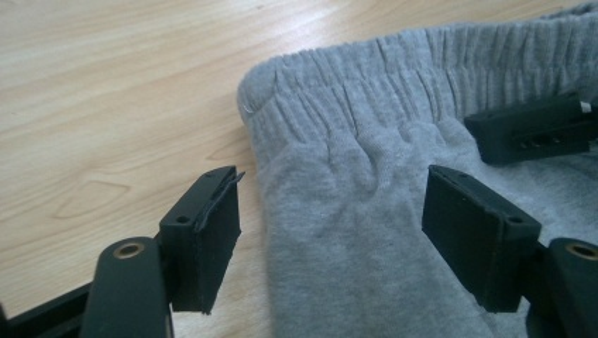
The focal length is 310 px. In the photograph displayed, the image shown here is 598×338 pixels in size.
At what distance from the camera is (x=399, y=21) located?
223mm

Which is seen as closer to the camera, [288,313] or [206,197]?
[206,197]

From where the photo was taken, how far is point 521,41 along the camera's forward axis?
0.480ft

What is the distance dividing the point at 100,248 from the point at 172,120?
7.1 cm

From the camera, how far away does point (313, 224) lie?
0.120 metres

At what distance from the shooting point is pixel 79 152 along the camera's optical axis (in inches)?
5.80

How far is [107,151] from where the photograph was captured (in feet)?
0.488

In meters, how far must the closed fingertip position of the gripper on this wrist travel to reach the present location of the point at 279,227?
0.025

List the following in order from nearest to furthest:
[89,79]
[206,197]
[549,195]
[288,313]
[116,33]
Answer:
[206,197]
[288,313]
[549,195]
[89,79]
[116,33]

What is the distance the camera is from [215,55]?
0.622 ft

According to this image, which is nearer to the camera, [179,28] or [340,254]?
[340,254]

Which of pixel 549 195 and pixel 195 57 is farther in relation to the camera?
pixel 195 57

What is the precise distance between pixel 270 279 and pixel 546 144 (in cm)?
11.1

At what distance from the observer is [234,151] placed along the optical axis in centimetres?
15.4

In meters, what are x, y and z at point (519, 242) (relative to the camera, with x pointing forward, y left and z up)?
(0.066, -0.048, -0.016)

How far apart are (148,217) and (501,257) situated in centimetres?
12.9

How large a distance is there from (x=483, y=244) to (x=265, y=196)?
8.7cm

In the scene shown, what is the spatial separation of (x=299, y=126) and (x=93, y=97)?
0.116 m

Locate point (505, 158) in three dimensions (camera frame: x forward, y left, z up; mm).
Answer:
(122, -83, 4)

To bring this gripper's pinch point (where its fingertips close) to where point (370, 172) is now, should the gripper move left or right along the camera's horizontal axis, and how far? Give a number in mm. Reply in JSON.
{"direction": "right", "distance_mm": 23}

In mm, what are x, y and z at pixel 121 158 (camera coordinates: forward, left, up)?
(147, 86, 5)

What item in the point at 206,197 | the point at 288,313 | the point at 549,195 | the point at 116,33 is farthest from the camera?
the point at 116,33

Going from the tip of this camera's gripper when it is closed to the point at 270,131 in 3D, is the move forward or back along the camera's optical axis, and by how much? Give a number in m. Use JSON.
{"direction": "forward", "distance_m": 0.035}

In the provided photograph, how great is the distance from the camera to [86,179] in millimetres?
140

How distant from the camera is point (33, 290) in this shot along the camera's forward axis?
0.378 ft

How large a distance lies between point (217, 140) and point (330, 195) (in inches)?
2.59

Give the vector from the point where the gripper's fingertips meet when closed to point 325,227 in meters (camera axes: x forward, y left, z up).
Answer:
(0.008, 0.000, -0.017)
